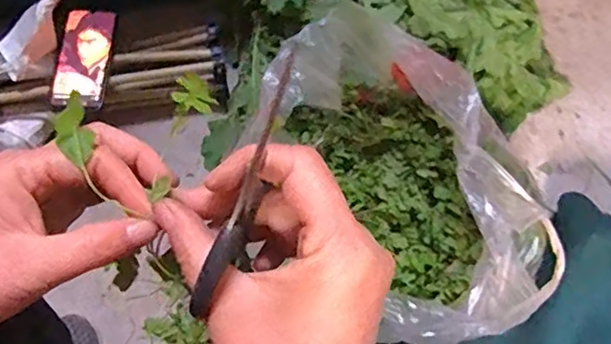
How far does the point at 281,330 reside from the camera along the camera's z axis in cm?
21.9

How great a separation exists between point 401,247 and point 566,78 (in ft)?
1.397

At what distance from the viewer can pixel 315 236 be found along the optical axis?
22.2 cm

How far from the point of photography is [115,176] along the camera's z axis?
268 mm

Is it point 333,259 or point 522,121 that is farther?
point 522,121

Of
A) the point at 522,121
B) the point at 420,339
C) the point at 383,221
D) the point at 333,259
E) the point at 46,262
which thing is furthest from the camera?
the point at 522,121

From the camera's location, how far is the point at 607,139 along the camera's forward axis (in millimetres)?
913

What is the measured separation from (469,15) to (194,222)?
63.3 centimetres

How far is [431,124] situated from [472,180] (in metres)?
0.145

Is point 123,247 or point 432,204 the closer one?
point 123,247

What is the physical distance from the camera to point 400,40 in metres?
0.704

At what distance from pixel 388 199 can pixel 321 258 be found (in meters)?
0.534

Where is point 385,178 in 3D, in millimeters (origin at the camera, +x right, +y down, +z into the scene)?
(99, 9, 755)

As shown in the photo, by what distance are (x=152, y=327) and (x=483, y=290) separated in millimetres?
433

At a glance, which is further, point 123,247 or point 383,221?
point 383,221

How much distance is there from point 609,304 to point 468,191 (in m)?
0.300

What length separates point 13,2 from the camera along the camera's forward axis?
0.910 meters

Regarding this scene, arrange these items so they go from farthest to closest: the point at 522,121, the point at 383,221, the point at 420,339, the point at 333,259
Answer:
the point at 522,121 > the point at 383,221 > the point at 420,339 > the point at 333,259

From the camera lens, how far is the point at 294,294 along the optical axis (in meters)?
0.220

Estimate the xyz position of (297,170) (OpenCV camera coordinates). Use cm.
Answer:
(-0.3, 0.0, 22.7)

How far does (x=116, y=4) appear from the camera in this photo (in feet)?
3.123

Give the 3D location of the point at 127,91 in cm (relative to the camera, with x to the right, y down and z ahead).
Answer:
(-26.4, -11.8, 87.5)

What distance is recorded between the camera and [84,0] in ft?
3.081
